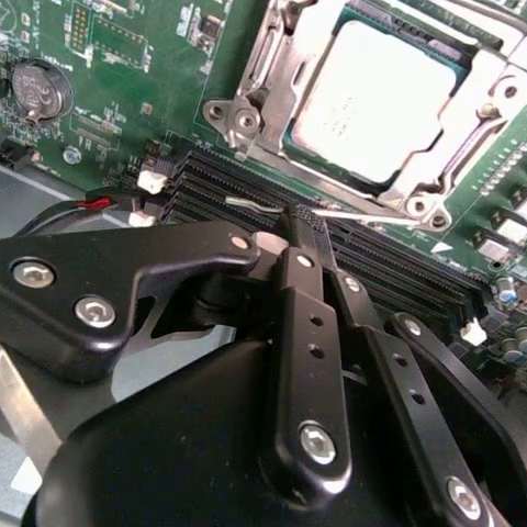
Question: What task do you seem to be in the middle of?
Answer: I seem to be working on a computer motherboard, with my gripper at the memory slots, perhaps to handle a memory module.

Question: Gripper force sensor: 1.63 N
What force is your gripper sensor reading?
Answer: 1.63 N

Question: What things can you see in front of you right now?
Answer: I can see a green circuit board, a processor in a metal socket frame, black memory slots, a coin battery, some cables and a black gripper.

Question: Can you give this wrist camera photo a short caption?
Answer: A black robotic gripper reaches over a green computer motherboard.

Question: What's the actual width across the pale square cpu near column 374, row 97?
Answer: 43 mm

